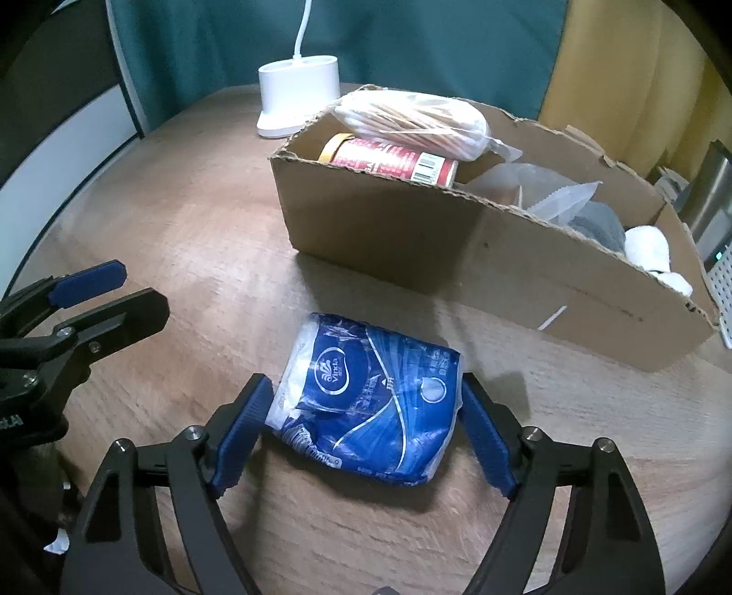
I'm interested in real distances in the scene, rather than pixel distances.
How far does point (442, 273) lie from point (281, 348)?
0.082 metres

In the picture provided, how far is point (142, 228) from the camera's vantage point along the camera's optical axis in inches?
7.22

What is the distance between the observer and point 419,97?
0.122m

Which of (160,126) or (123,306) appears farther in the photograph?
(160,126)

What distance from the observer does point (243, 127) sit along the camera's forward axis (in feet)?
0.892

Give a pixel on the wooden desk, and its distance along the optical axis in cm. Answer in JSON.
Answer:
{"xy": [183, 238], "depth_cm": 17.2}

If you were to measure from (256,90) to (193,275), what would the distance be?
417 millimetres

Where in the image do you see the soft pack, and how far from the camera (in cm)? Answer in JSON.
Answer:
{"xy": [366, 398], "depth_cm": 9.9}

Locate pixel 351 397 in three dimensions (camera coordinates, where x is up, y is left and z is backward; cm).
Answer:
(-3.6, 0.5, -9.9)

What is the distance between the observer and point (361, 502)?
0.301 feet

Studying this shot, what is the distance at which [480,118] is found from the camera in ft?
0.340

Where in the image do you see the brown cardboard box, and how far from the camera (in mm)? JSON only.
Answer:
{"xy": [458, 247], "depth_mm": 102}

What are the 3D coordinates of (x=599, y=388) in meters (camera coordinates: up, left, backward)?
(-0.050, -0.130, -0.109)

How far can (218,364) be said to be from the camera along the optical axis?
12.4 centimetres

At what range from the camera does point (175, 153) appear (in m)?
0.257

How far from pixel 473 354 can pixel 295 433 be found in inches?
3.42

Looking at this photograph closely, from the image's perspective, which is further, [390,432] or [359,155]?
[359,155]

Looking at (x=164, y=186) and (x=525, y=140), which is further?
(x=164, y=186)

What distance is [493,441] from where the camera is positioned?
0.072 meters
